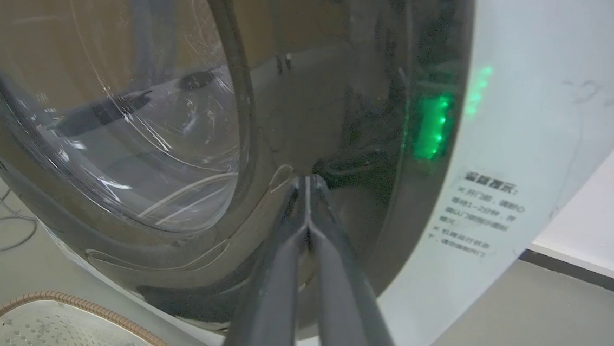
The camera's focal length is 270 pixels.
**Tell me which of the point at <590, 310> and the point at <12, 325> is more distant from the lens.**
the point at <590, 310>

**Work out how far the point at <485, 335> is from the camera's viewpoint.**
approximately 571 mm

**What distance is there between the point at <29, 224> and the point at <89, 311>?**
approximately 444 mm

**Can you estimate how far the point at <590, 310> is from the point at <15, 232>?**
approximately 1443 mm

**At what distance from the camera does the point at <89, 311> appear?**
approximately 373 mm

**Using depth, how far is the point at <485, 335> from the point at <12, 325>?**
approximately 848 mm

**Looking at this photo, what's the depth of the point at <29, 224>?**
approximately 616 mm

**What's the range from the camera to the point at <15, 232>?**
approximately 591 mm

